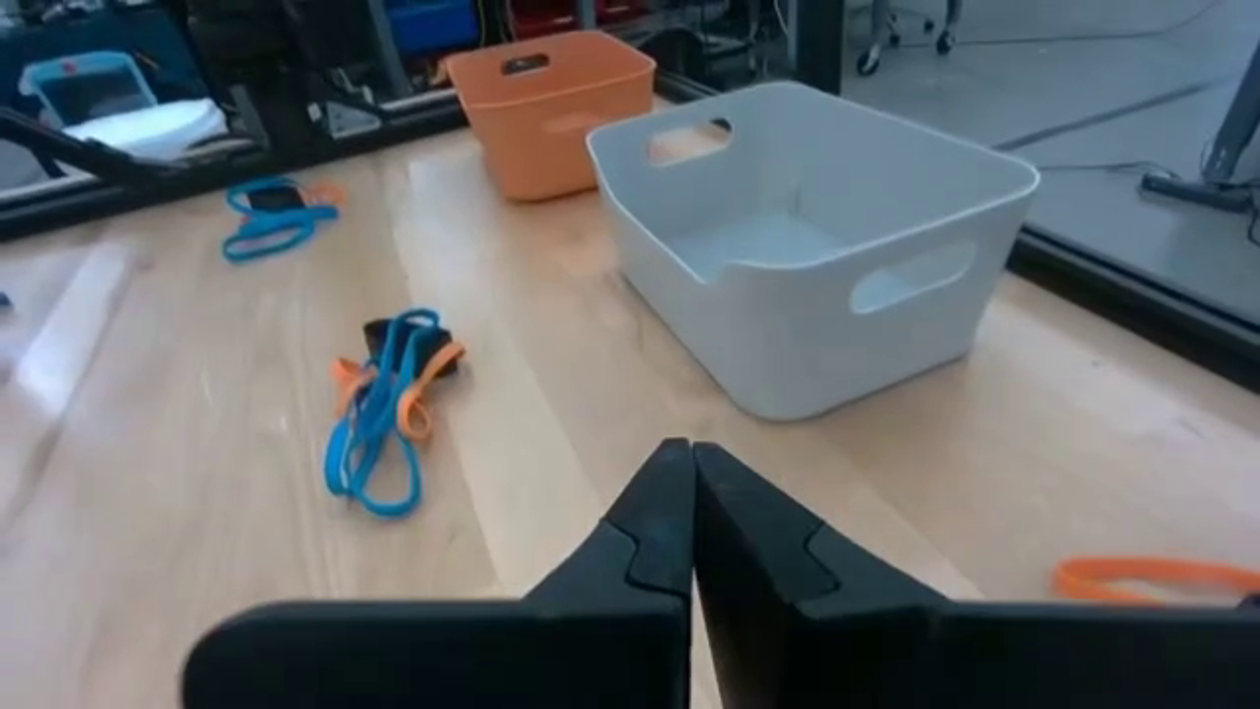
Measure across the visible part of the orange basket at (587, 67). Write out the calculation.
Physical span ≈ 13.0 cm
Edge pixels: (473, 131), (651, 96)
Span in pixels = sqrt((651 - 473)^2 + (131 - 96)^2) = 181 px
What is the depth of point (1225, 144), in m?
2.126
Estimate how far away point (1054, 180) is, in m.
2.301
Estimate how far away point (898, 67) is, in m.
3.516
